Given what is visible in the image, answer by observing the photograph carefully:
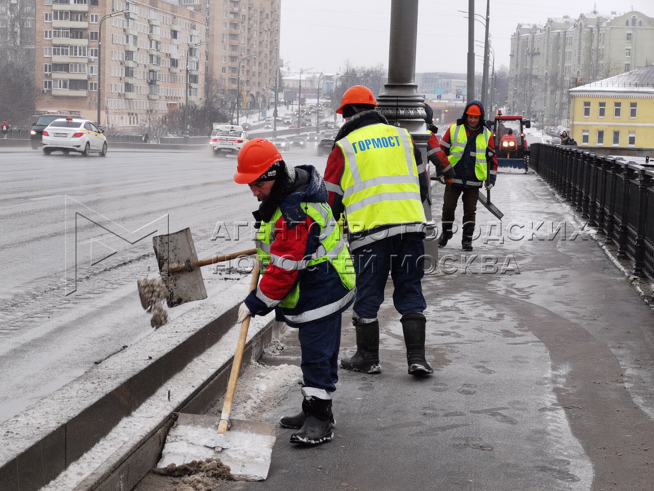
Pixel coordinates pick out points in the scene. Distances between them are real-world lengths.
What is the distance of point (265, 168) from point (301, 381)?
67.2 inches

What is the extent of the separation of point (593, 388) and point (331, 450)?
6.26 ft

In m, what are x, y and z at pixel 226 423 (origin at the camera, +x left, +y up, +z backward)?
(0.49, -0.86, -4.00)

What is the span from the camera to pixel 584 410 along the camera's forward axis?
4.73 metres

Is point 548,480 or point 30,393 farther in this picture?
point 30,393

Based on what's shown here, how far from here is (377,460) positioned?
402 centimetres

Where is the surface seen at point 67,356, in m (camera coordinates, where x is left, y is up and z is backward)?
(1.81, -0.77, -5.76)

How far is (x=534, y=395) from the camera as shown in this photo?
4.99 meters

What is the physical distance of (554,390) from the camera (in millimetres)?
5109

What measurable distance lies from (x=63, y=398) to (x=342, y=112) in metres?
2.86

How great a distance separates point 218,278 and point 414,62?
3.06 meters

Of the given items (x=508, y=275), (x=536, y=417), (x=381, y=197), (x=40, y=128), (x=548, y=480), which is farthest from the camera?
(x=40, y=128)

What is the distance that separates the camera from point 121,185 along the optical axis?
1958 cm

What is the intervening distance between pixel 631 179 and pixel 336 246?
6.80 meters

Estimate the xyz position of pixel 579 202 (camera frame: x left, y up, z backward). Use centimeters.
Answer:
(-516, 88, -1694)

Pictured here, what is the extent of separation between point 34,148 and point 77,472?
35103 millimetres

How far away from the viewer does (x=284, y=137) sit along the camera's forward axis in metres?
79.6

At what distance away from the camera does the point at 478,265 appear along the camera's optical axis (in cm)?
984

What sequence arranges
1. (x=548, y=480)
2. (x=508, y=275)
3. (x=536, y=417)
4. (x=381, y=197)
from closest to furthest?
(x=548, y=480) → (x=536, y=417) → (x=381, y=197) → (x=508, y=275)

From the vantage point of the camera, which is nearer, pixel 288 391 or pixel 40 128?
pixel 288 391

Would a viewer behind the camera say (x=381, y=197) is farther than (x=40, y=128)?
No

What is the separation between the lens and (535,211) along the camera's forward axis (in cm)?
1670

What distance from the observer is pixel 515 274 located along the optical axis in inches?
365
